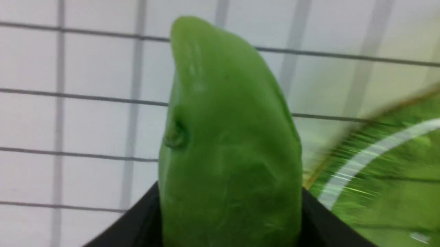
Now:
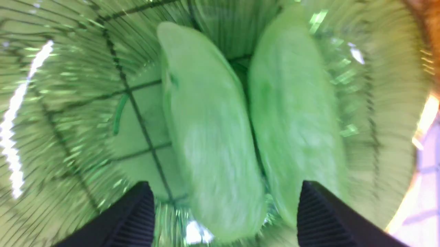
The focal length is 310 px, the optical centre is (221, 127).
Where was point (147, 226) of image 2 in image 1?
on the gripper
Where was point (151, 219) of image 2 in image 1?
on the gripper
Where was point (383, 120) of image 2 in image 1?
out of view
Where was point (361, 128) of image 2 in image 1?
out of view
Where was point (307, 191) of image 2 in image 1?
on the gripper
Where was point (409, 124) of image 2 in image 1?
out of view
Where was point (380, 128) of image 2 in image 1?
out of view
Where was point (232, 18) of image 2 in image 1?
out of view
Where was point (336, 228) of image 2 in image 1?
on the gripper
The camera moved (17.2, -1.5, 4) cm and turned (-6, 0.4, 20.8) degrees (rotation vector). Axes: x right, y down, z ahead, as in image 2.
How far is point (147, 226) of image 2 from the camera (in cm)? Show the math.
Match in image 1: it moves with the camera, so can't triangulate
Estimated depth ≈ 10.7 cm
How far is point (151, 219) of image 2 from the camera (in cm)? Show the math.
Match in image 1: it moves with the camera, so can't triangulate
Estimated depth ≈ 11.2 cm
